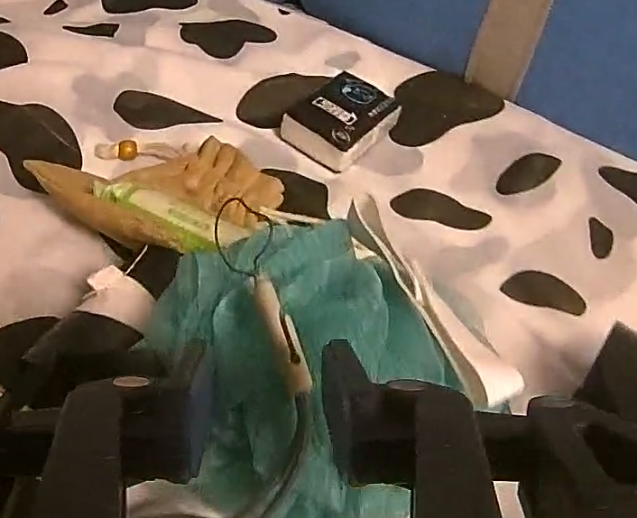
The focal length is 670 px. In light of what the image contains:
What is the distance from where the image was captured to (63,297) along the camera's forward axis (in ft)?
0.99

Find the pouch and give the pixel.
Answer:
(189, 189)

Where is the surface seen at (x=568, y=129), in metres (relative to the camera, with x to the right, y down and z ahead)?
(0.187, -0.093, 0.472)

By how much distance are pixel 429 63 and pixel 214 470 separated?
0.38 m

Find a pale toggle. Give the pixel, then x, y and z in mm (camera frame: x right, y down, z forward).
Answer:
(283,334), at (-10, 22, 196)

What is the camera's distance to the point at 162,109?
41.5 cm

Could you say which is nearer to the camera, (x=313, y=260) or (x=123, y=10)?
(x=313, y=260)

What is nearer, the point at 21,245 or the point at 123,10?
the point at 21,245

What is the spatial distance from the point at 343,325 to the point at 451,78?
1.128ft

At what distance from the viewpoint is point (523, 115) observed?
47.8cm

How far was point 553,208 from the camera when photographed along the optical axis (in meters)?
0.42

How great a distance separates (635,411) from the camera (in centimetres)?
25.7

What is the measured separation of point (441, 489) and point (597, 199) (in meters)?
0.39

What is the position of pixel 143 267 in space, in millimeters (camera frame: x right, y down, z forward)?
(-75, 4, 284)

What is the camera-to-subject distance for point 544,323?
0.35 m

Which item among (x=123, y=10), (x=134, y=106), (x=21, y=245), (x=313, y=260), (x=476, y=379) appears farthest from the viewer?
(x=123, y=10)

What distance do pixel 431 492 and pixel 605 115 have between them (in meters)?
0.45

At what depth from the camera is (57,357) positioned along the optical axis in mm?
248

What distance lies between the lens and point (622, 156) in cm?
45.9
